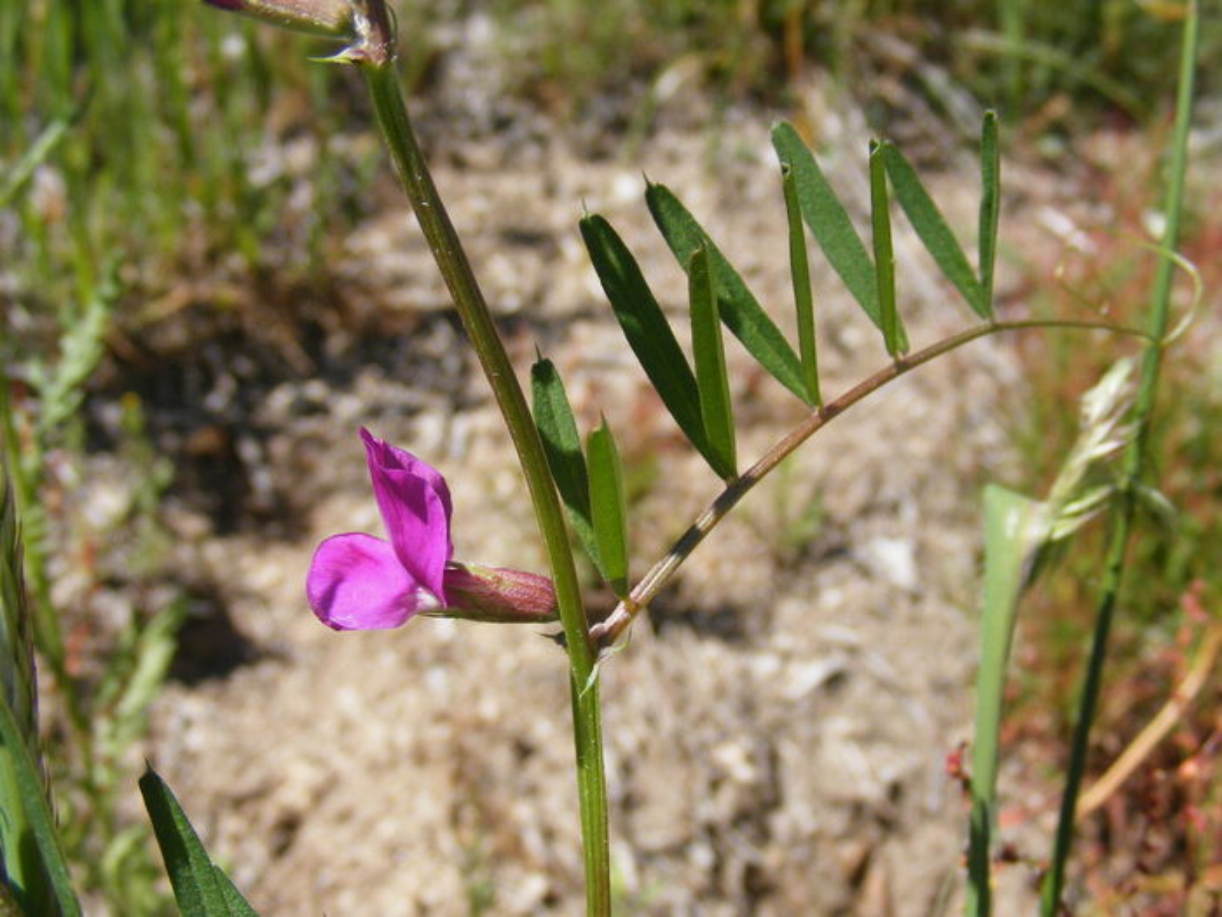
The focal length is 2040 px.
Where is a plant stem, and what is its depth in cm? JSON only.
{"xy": [522, 441], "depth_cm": 13.5}
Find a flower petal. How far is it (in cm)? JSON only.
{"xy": [412, 510], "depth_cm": 15.0}
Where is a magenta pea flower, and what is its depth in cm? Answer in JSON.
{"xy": [414, 559], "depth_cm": 15.1}
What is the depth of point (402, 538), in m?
0.15
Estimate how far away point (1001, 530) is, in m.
0.20
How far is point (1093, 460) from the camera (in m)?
0.20
